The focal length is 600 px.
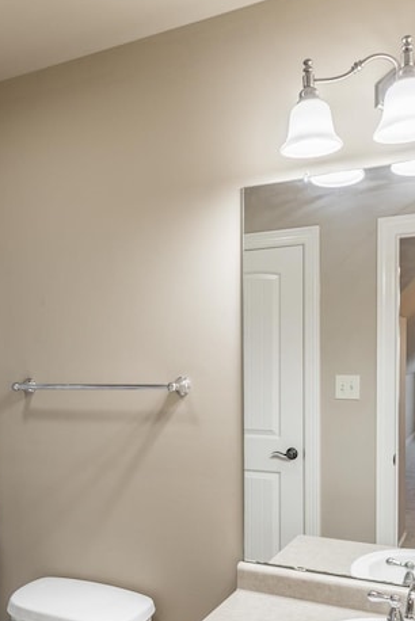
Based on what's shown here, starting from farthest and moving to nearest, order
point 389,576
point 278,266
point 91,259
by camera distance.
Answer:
point 91,259, point 278,266, point 389,576

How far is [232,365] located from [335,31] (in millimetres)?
872

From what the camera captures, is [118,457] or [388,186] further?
[118,457]

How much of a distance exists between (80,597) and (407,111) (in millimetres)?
1549

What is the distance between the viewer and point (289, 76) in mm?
1738

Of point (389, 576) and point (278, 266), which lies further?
point (278, 266)

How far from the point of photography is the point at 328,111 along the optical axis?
154 cm

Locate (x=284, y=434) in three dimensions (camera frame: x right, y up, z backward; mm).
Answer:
(209, -344, -1620)

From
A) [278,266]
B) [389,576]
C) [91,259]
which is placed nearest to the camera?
[389,576]

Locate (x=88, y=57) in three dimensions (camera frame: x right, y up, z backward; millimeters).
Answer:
(-371, 757, -2076)

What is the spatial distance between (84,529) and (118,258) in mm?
883

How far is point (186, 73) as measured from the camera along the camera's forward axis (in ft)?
6.22

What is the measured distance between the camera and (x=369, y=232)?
5.22ft

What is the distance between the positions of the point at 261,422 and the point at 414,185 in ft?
2.30

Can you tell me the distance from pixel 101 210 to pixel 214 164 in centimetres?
41

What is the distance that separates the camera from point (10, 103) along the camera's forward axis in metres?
2.22

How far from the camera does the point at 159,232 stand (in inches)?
74.0

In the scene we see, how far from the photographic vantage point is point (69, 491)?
1.94 metres

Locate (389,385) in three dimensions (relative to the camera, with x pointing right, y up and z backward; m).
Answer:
(0.46, -0.20, -1.52)

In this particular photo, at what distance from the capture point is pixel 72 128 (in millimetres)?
2082

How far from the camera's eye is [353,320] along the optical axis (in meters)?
1.58

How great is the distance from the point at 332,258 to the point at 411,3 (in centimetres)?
60
